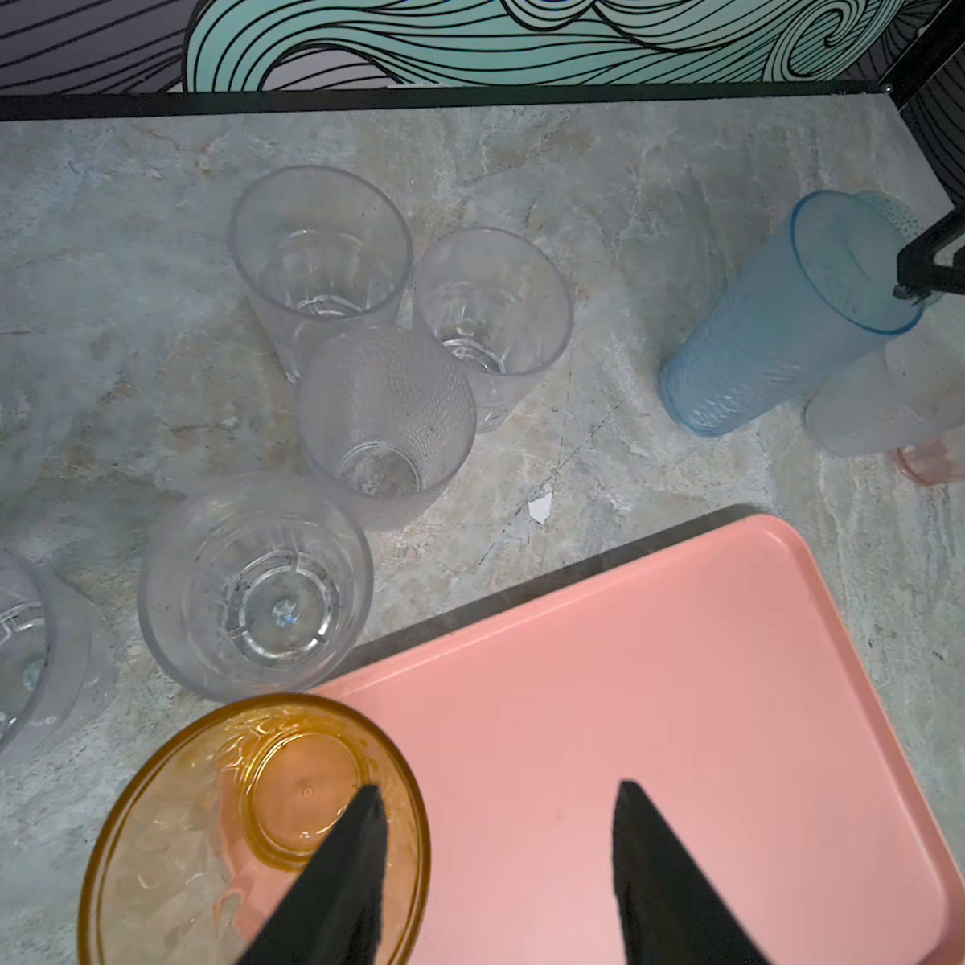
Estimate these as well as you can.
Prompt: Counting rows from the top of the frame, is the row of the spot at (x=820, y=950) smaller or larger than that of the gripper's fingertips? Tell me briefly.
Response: The row number is larger for the spot at (x=820, y=950).

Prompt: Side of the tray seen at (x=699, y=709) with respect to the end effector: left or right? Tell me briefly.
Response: Pretty sure it's right.

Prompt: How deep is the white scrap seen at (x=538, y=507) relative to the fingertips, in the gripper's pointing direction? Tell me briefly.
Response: 241mm along the approach axis.

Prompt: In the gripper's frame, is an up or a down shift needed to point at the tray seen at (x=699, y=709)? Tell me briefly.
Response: It's down.

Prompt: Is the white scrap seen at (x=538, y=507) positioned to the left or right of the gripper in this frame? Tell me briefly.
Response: Right, no doubt.

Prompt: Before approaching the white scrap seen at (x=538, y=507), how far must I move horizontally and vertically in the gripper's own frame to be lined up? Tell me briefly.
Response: Shift 24mm to the right and 77mm down.

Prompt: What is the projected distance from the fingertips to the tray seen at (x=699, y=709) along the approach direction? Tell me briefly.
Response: About 177mm.

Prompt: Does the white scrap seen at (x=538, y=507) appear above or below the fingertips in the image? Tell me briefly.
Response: The white scrap seen at (x=538, y=507) appears above the fingertips in the image.

